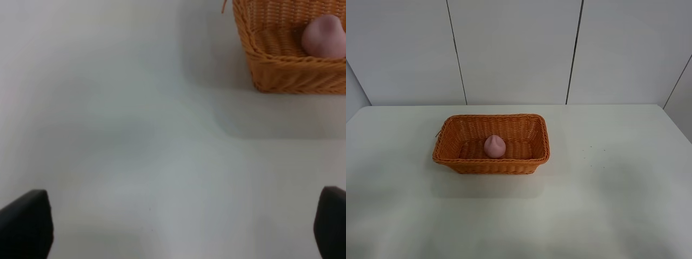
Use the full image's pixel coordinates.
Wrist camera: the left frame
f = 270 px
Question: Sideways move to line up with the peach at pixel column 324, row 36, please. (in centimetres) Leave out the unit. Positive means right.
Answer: 23.9

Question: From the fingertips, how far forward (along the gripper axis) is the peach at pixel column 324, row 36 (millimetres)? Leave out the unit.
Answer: 357

